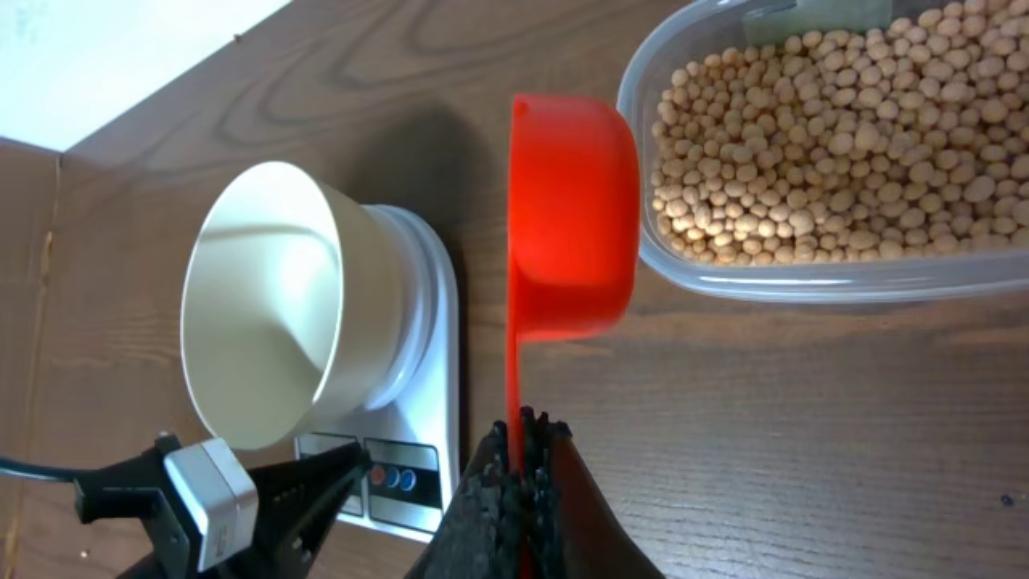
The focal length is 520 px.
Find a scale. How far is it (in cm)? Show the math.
Position in the image: (405, 423)
Edge pixels: (358, 525), (441, 243)
Size in pixels = √((441 - 358)² + (525 - 243)²) = 294 px
Actual size ≈ 20.2 cm
Distance = focal length × actual size / size in pixels = 520 × 20.2 / 294 = 35.7 cm
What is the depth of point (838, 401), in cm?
22.4
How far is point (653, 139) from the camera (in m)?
0.220
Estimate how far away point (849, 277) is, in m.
0.167
